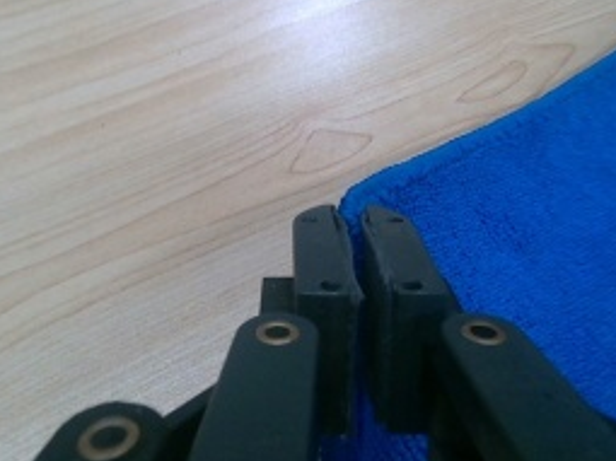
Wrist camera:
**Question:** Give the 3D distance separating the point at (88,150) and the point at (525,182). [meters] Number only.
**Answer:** 0.142

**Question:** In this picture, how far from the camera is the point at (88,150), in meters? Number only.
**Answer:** 0.166

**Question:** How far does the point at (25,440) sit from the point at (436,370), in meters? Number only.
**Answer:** 0.100

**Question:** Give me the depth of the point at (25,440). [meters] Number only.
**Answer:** 0.121

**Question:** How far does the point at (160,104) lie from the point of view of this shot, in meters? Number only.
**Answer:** 0.178

